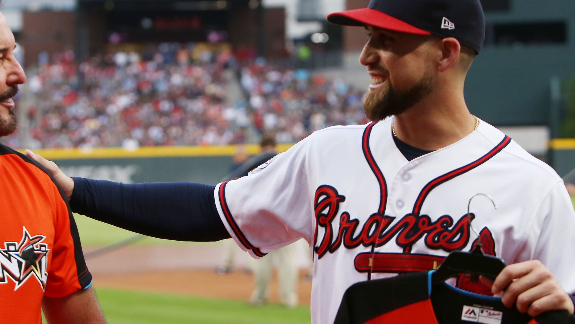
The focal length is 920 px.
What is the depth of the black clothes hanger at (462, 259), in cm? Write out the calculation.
Endpoints: (430, 283), (493, 237)
Actual span: about 18.5 cm
Span in pixels = sqrt((493 - 430)^2 + (283 - 237)^2) = 78 px
Distance from the camera = focal length * actual span / span in pixels = 920 * 18.5 / 78 = 218.2 cm
